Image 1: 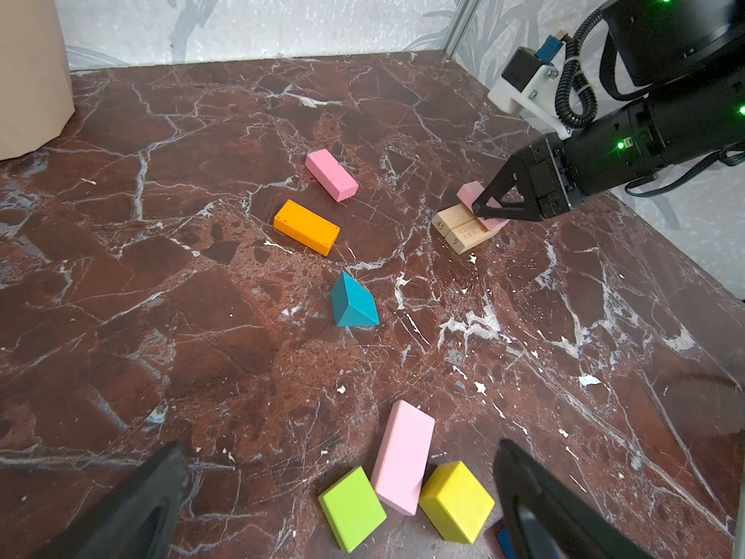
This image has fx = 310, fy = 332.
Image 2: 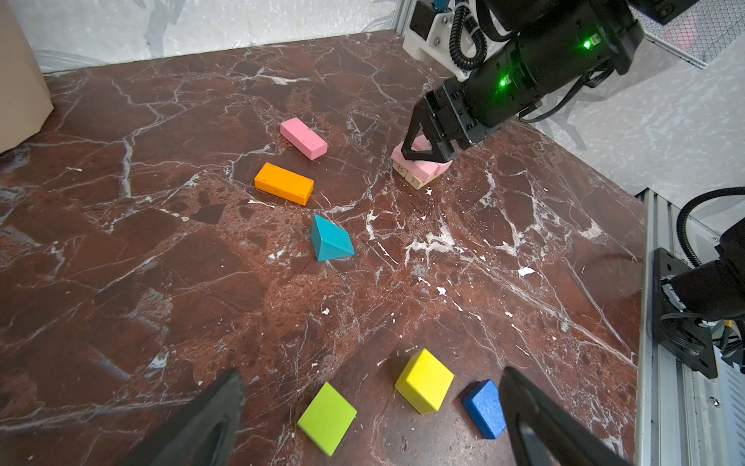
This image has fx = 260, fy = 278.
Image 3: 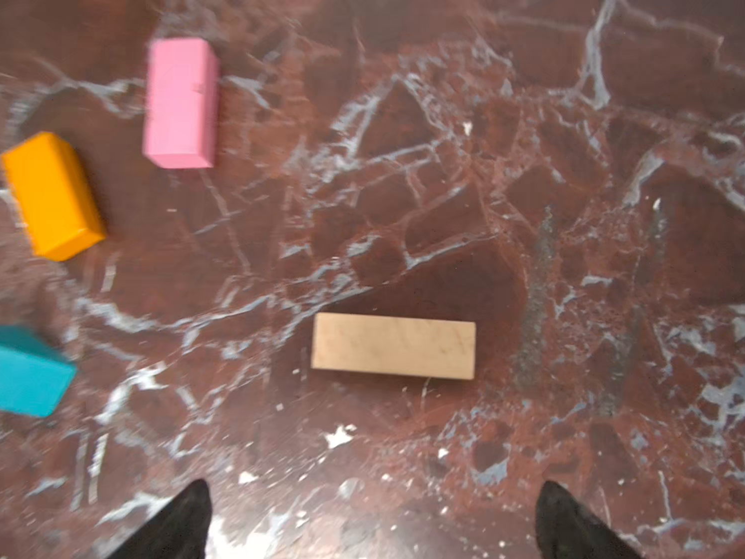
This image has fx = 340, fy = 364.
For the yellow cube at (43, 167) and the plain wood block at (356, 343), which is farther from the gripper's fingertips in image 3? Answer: the yellow cube
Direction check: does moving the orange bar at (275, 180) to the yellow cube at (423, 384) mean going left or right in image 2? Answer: right
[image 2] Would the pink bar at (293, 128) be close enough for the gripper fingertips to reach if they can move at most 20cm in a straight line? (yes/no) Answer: no
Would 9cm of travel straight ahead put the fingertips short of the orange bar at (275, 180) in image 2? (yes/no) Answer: yes
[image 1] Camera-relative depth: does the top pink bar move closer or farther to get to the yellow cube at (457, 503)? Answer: closer
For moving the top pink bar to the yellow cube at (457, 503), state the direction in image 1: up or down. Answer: down
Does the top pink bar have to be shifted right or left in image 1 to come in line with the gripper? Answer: left
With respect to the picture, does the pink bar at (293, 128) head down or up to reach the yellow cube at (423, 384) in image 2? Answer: down
